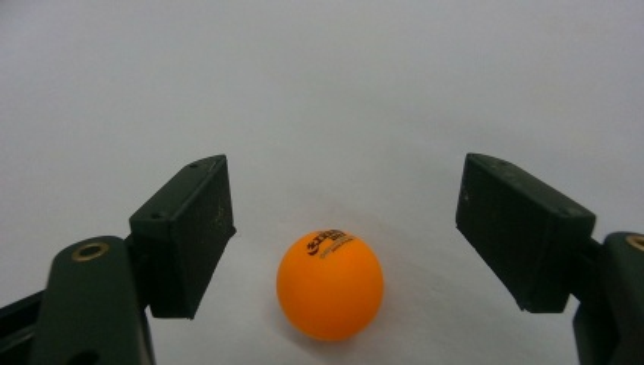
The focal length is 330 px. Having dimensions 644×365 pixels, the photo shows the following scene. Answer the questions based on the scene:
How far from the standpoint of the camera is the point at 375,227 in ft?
0.506

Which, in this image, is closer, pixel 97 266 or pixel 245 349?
pixel 97 266

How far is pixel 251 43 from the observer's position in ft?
0.752

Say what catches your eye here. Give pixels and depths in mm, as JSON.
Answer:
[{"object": "ball", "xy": [330, 283], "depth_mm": 115}]

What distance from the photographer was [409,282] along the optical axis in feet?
0.462

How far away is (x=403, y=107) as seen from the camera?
188 millimetres

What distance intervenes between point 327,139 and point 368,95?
39 millimetres

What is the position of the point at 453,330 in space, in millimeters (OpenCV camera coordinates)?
(52, 59, 130)

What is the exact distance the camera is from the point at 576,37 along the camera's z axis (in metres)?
0.199

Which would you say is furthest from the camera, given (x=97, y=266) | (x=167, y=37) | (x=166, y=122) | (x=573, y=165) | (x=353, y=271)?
(x=167, y=37)

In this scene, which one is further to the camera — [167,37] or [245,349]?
[167,37]

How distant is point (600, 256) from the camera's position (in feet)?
0.216

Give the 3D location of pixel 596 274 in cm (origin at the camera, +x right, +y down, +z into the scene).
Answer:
(5.5, 1.8, 6.5)

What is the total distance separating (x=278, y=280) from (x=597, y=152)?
163 mm

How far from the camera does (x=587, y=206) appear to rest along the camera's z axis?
5.84 inches

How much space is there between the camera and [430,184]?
16.2 centimetres

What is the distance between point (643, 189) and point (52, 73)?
357 millimetres

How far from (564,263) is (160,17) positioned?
296 mm
